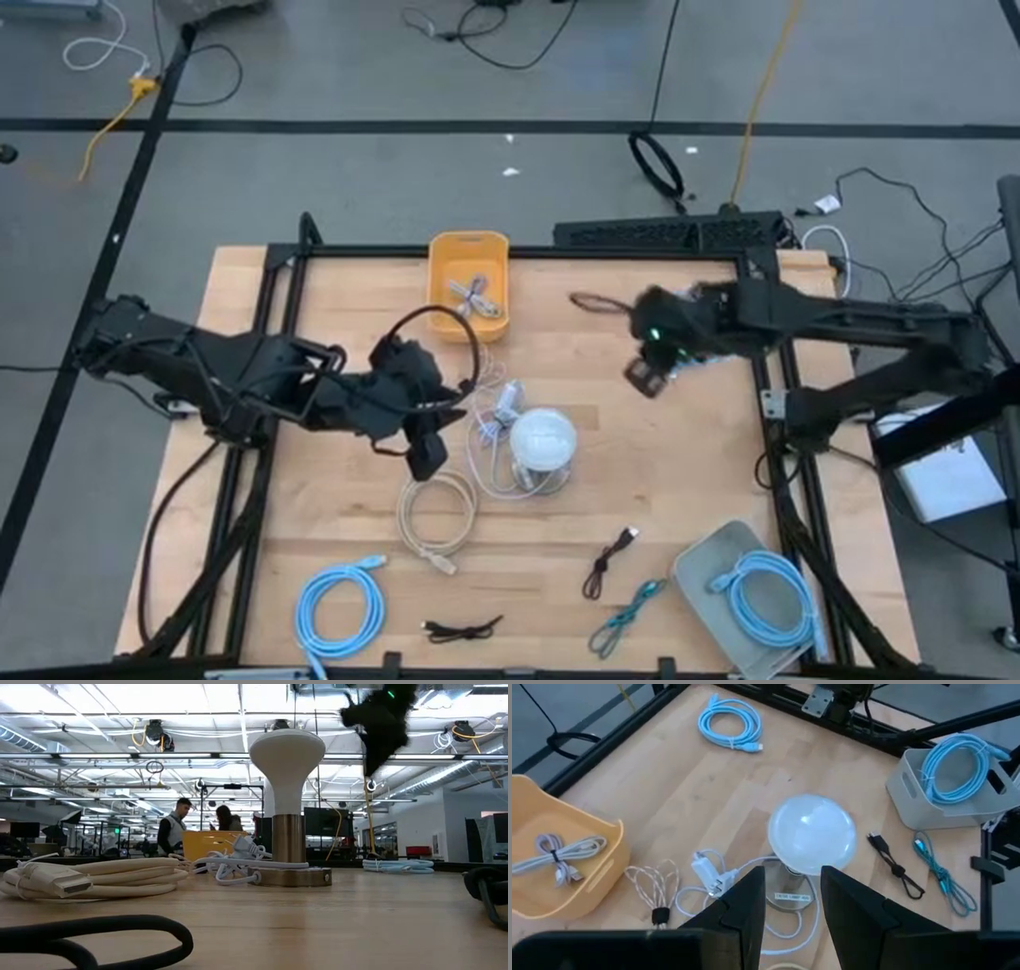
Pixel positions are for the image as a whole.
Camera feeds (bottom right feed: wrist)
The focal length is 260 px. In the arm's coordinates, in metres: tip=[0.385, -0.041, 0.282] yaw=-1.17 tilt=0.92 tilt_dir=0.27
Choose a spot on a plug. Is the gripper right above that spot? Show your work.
Plug: at (706, 871)
Spot straight below the gripper: (742, 953)
Gap right in the picture ≈ -0.057 m
Gap up in the picture ≈ 0.097 m
Picture right, in the arm's axes = (cos(yaw), sin(yaw)) = (cos(-1.17), sin(-1.17)) = (0.390, -0.921)
Picture up, in the arm's axes = (-sin(yaw), cos(yaw)) = (0.921, 0.390)
Move = gap right × picture right + gap up × picture up = -0.057 × (0.390, -0.921) + 0.097 × (0.921, 0.390) = (0.067, 0.090) m
Target = tip + move = (0.385, -0.041) + (0.067, 0.090) = (0.452, 0.049) m
Length of the move = √(0.067² + 0.090²) = 0.112 m
Lined up (within 0.02 m)? 0.112 ≥ 0.02, so no
